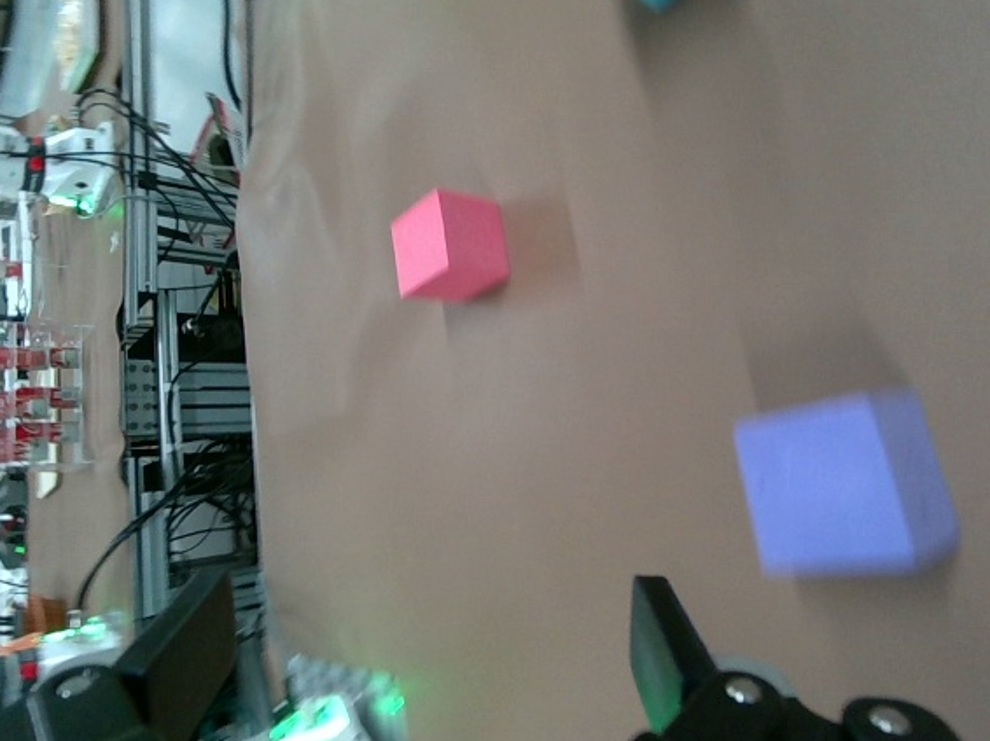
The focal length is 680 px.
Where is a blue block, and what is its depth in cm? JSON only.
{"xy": [847, 490], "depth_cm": 25.8}
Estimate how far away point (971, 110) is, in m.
0.284
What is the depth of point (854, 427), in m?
0.257
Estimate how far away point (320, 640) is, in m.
0.675
